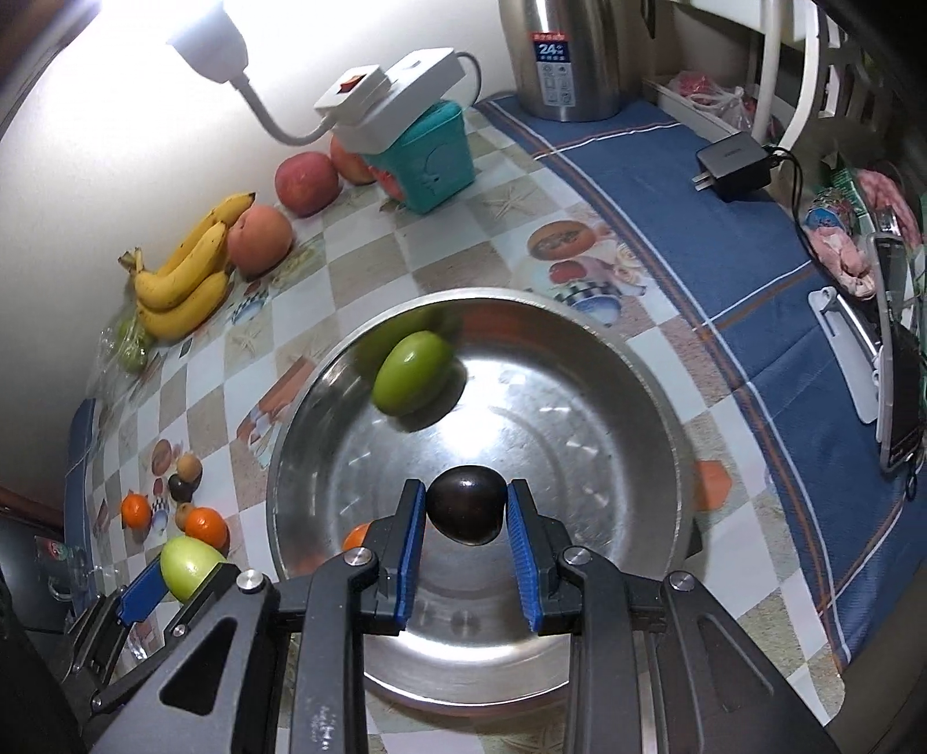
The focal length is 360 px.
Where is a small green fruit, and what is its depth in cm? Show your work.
Location: (413, 373)
Edges: (386, 414), (438, 336)
Size in pixels = sqrt((438 - 386)**2 + (414 - 336)**2) = 94 px
Physical size ~ 5.4 cm
Distance from the camera = focal length * physical size / size in pixels = 360 * 5.4 / 94 = 20.7 cm
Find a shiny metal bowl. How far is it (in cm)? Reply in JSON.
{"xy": [545, 399], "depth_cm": 20.4}
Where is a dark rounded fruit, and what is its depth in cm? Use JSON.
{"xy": [464, 503], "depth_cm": 11.4}
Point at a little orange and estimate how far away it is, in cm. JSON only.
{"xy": [207, 527], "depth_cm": 21.0}
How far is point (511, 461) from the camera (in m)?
0.20
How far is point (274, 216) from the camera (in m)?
0.29
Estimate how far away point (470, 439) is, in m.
0.21
